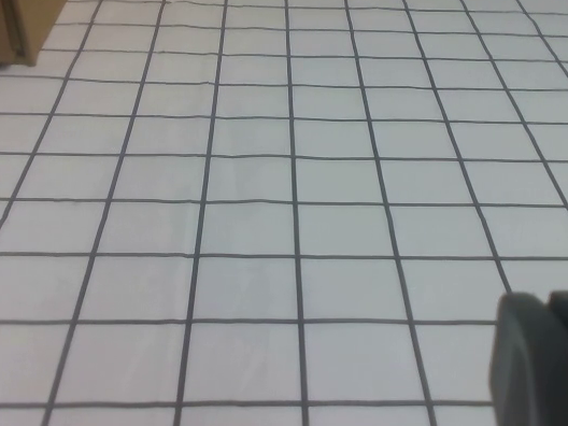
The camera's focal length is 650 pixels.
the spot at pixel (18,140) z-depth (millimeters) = 373
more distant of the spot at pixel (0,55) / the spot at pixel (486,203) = spot at pixel (0,55)
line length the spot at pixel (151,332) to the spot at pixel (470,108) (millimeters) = 250
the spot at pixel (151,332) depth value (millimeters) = 273
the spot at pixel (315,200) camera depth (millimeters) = 339
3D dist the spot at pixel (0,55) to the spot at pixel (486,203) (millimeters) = 311
